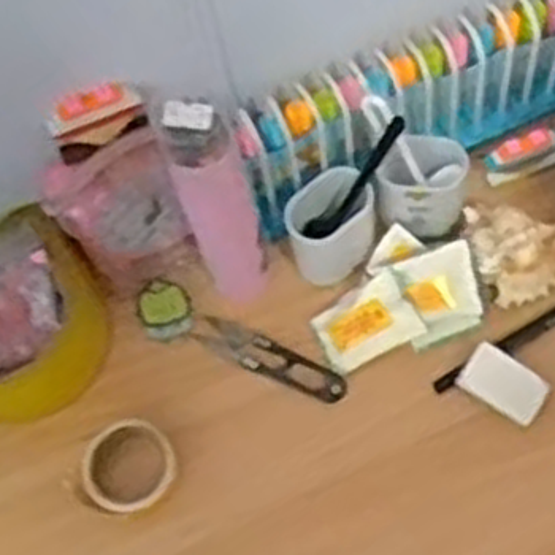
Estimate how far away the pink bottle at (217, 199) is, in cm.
59.0
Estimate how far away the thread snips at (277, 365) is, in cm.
66.6
